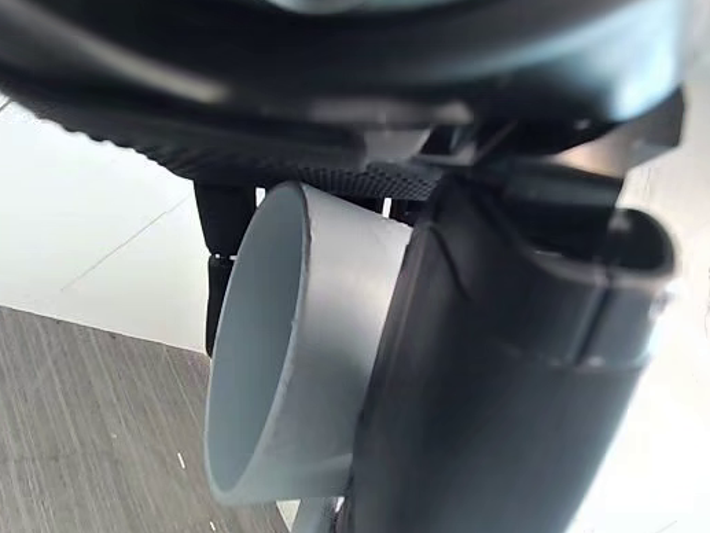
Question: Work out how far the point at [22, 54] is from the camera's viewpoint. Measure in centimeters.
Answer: 4.7 cm

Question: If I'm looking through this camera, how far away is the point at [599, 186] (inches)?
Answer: 2.3 in

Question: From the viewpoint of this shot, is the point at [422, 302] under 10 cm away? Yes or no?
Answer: Yes

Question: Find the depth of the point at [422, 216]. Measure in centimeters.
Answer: 6.5 cm

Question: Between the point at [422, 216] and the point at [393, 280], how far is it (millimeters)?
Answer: 28 mm

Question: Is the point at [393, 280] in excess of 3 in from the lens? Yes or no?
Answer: Yes

